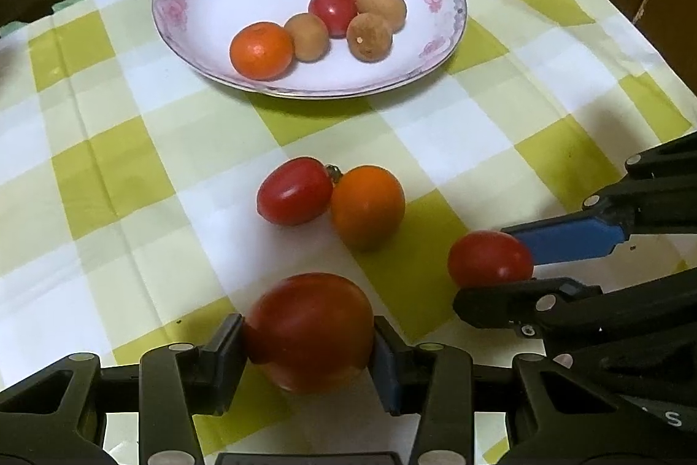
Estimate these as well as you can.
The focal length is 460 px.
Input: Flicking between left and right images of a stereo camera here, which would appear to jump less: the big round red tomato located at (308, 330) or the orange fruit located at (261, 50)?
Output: the orange fruit
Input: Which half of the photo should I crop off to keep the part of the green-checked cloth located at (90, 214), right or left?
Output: right
